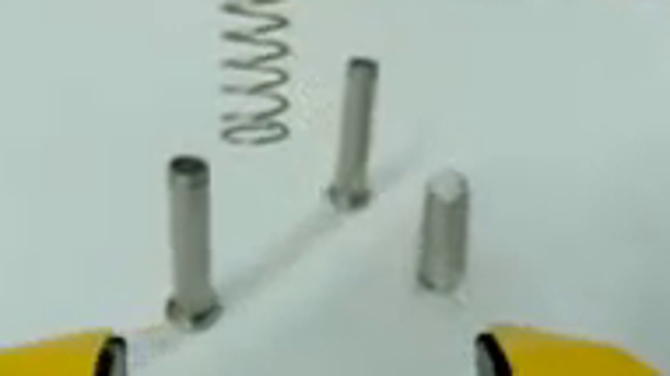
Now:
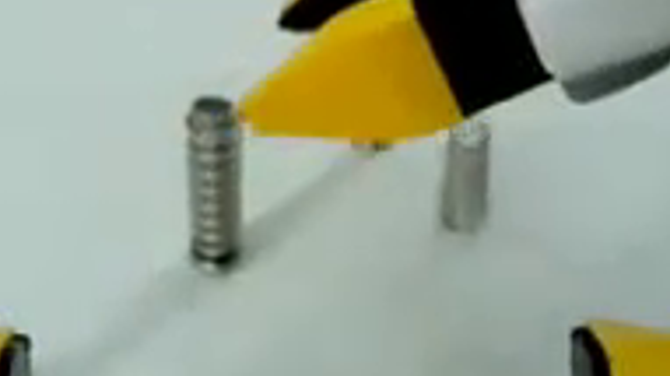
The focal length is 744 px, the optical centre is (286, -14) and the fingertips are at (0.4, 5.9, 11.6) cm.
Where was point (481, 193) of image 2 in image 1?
[458, 251]
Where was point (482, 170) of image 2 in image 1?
[460, 227]
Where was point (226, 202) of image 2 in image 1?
[202, 259]
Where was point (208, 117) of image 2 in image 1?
[185, 177]
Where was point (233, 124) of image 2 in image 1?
[206, 184]
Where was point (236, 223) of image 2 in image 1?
[211, 279]
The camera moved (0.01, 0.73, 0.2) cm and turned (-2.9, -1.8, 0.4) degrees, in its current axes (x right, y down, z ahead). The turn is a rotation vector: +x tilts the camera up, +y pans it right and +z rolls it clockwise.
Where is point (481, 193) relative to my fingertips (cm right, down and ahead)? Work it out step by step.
Same point in image 1: (458, 251)
Lens distortion: too large to triangulate
Estimated depth ≈ 24.5 cm
Right of the camera ≈ 6.7 cm
Down from the camera ≈ 7.2 cm
From the fingertips = (right, down, depth) − fingertips = (6.7, 7.2, 24.5) − (0.4, 5.9, 11.6) = (6.3, 1.3, 12.9) cm
Between the fingers? no
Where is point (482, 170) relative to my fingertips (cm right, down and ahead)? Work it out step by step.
Same point in image 1: (460, 227)
Lens distortion: too large to triangulate
Estimated depth ≈ 25.4 cm
Right of the camera ≈ 7.0 cm
Down from the camera ≈ 6.6 cm
From the fingertips = (right, down, depth) − fingertips = (7.0, 6.6, 25.4) − (0.4, 5.9, 11.6) = (6.6, 0.7, 13.8) cm
Between the fingers? no
